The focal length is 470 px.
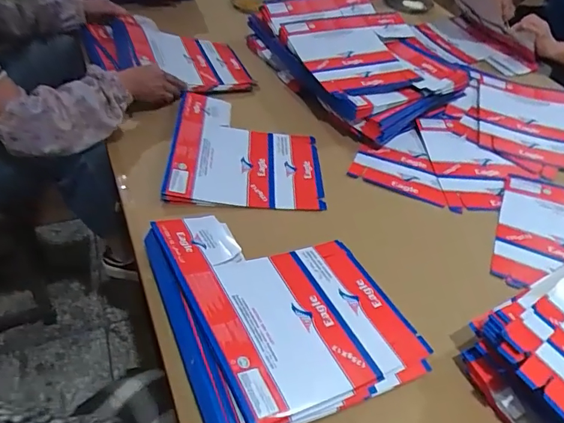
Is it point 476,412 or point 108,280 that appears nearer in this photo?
point 476,412

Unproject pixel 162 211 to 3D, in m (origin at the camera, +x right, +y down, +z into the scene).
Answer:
(-0.216, 0.001, 0.857)

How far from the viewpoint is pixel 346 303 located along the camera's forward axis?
71.2 cm

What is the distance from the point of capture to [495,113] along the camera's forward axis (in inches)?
46.23

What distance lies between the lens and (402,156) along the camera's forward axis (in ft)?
3.39

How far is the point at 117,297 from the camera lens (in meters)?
1.67

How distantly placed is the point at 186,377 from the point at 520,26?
1.37 m

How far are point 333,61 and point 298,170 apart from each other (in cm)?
35.9

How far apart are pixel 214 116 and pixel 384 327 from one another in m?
0.61

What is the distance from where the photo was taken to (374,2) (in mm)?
1837

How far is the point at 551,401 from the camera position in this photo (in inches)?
20.97

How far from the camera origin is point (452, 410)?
0.62 m

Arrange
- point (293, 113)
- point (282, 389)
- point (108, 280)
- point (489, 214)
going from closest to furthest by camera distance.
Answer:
point (282, 389)
point (489, 214)
point (293, 113)
point (108, 280)

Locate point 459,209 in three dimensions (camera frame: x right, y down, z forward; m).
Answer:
(0.351, -0.004, 0.931)

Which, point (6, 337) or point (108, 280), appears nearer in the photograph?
point (6, 337)

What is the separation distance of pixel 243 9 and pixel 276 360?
52.18 inches

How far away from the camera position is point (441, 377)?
2.132ft

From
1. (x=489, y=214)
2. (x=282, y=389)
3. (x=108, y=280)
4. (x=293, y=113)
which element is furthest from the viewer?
(x=108, y=280)

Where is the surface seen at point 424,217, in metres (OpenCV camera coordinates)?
(0.272, 0.012, 0.900)

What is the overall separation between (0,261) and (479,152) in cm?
153.9

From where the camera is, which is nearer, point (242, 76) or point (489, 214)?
point (489, 214)

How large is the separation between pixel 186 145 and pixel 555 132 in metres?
0.88

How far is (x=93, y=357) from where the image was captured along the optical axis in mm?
1432
